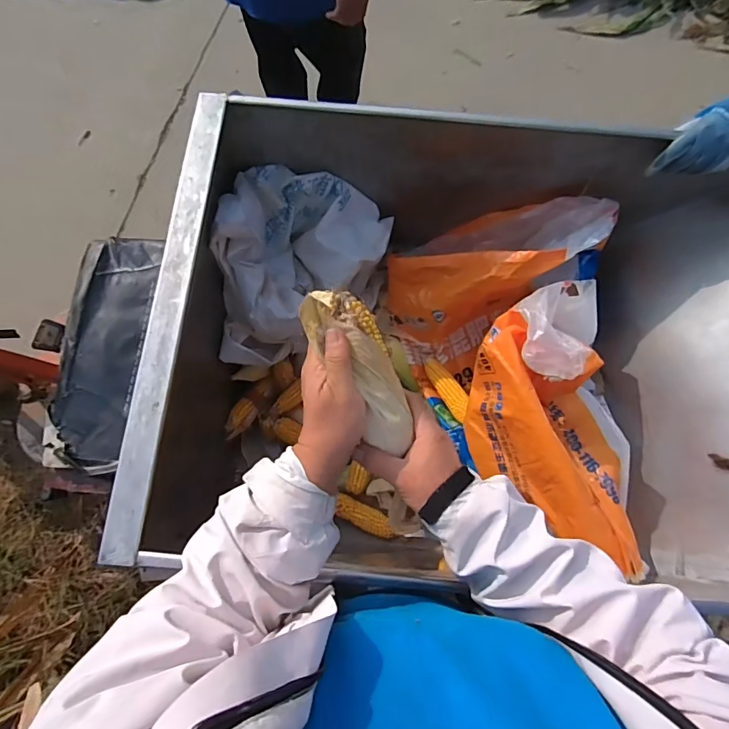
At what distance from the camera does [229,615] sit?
0.35 m

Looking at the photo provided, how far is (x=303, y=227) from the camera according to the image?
0.94 metres

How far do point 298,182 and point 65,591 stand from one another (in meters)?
1.24

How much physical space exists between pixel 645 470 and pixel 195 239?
2.943 ft

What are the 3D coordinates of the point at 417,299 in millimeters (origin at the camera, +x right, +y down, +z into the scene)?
(115, -140, 941)

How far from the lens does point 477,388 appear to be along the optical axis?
77.0 cm

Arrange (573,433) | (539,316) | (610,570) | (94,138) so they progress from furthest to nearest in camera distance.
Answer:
(94,138) > (573,433) > (539,316) > (610,570)

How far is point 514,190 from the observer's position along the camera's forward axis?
90.4 centimetres

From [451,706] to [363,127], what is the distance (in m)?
0.82

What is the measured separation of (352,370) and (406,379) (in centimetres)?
57.1

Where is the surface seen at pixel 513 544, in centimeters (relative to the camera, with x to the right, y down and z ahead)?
(13.5, 16.3, 39.5)

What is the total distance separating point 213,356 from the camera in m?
0.89

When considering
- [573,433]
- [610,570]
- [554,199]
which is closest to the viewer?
[610,570]

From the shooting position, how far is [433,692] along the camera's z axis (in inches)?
10.30

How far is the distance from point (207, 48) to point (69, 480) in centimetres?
223.7

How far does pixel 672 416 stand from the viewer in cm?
81.9

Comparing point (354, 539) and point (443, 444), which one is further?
point (354, 539)

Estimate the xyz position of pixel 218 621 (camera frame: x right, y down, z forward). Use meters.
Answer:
(-0.115, 0.202, 0.343)

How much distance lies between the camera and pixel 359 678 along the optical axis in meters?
0.27

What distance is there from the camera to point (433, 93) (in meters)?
2.31

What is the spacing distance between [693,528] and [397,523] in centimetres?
61.7

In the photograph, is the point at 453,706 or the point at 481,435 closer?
the point at 453,706

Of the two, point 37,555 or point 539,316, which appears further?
point 37,555
